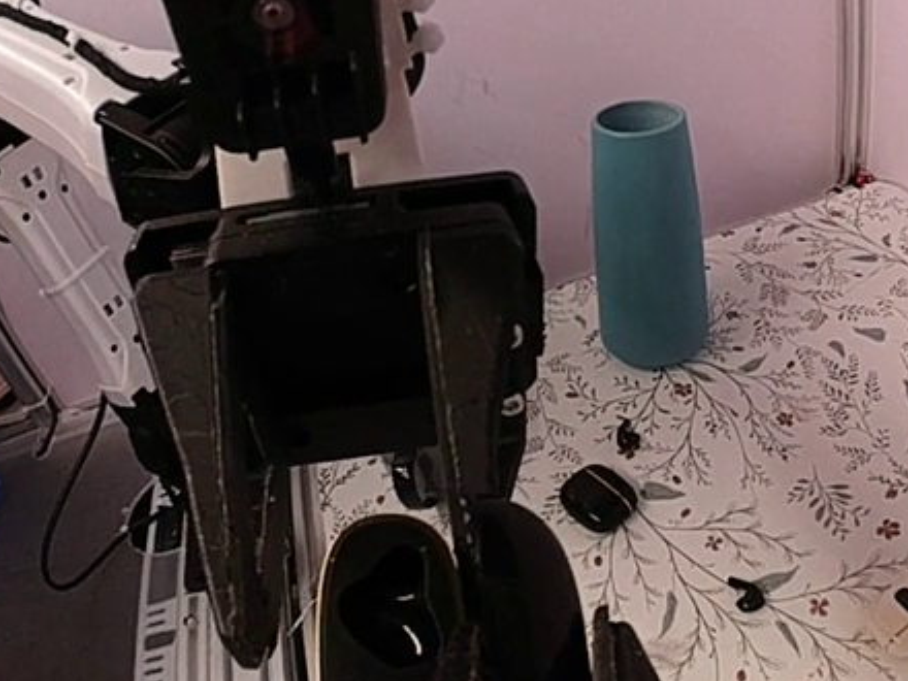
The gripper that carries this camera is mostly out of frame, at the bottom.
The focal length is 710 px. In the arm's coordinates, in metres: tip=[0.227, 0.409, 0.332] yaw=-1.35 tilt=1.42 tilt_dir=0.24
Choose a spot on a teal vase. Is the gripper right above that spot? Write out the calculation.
Teal vase: pixel (649, 234)
Going straight down, the gripper lands at: (546, 650)
Error right in the picture ≈ 0.056 m
Error up in the picture ≈ 0.410 m
Picture right, in the arm's axes = (cos(yaw), sin(yaw)) = (cos(-1.35), sin(-1.35)) = (0.219, -0.976)
Picture up, in the arm's axes = (-sin(yaw), cos(yaw)) = (0.976, 0.219)
Move = error right × picture right + error up × picture up = 0.056 × (0.219, -0.976) + 0.410 × (0.976, 0.219) = (0.412, 0.035) m
Target = tip + move = (0.227, 0.409) + (0.412, 0.035) = (0.639, 0.444) m
Distance to move = √(0.412² + 0.035²) = 0.413 m
Lined up (within 0.02 m)? 0.413 ≥ 0.02, so no
